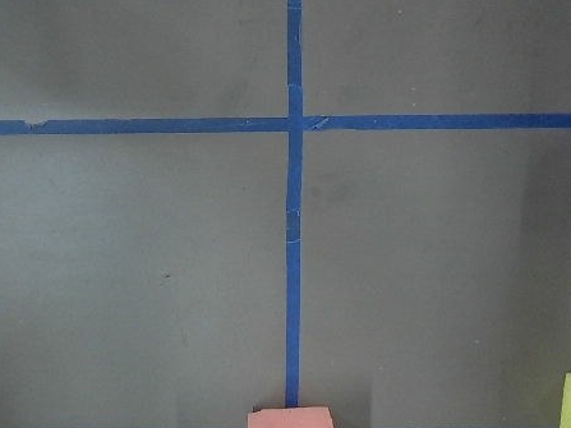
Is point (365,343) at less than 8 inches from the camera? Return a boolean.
False
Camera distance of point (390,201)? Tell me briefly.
17.1 inches from the camera.
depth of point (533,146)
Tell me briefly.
About 17.1 inches.
